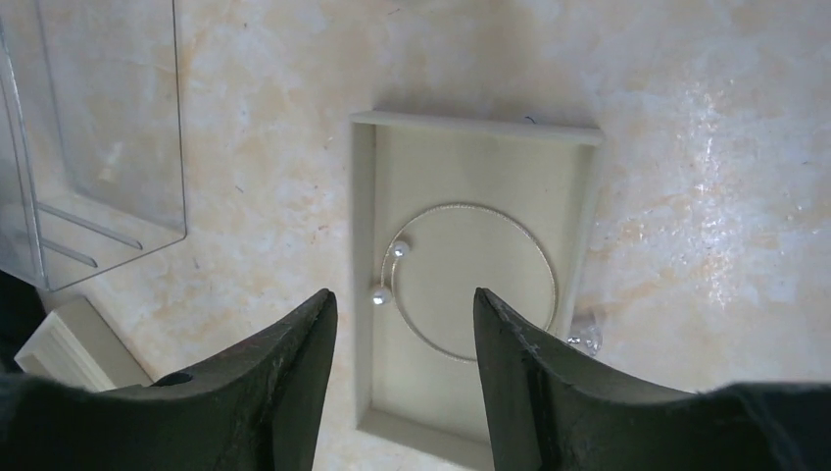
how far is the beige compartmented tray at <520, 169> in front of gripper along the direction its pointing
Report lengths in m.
0.101 m.
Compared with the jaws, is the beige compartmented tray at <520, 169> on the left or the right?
Right, no doubt.
